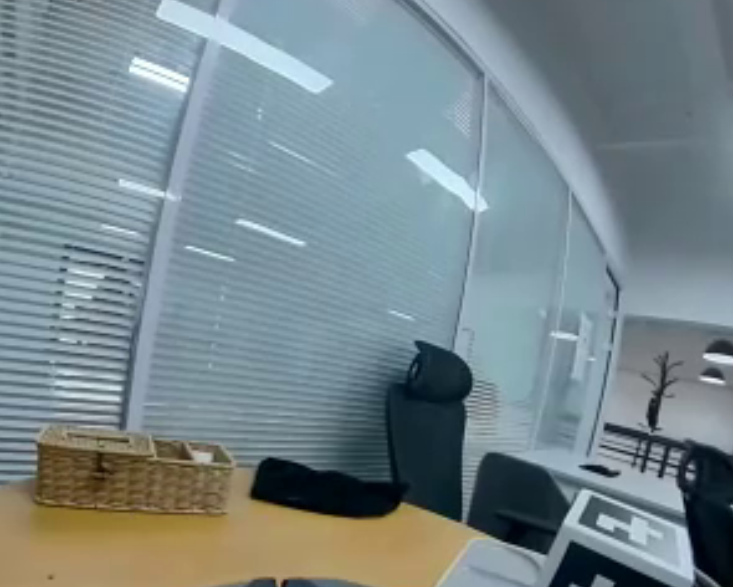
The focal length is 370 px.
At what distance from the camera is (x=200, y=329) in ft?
2.404

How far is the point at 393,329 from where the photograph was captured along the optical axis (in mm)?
1160

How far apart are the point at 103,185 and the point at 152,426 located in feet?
1.619

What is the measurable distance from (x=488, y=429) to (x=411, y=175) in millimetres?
1108

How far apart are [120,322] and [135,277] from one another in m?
0.093

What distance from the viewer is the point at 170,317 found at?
0.690 metres

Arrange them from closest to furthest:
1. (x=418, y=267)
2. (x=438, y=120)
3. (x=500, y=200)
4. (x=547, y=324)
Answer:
(x=418, y=267), (x=438, y=120), (x=500, y=200), (x=547, y=324)

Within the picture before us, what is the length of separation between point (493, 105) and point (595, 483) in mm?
1649

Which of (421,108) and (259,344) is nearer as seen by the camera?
(259,344)

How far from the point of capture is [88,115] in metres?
0.598

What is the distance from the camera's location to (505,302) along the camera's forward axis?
1.690 metres

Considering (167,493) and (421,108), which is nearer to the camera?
(167,493)

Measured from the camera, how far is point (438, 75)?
1390mm

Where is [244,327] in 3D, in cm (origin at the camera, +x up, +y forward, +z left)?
(-6.8, 80.8, 26.8)

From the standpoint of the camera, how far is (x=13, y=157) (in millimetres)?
499

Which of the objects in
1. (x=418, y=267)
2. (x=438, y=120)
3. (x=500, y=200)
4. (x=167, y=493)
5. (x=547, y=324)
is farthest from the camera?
(x=547, y=324)

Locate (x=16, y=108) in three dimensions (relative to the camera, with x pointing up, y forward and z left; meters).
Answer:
(0.391, 0.501, 0.594)

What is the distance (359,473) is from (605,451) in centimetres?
363.9

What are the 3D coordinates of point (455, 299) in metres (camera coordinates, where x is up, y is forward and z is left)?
(-0.017, 1.401, -0.321)

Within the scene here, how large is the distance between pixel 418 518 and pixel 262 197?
0.781 m

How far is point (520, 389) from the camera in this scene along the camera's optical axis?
1.863 meters

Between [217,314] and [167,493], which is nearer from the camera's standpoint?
[167,493]

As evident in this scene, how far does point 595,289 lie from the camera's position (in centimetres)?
283.1
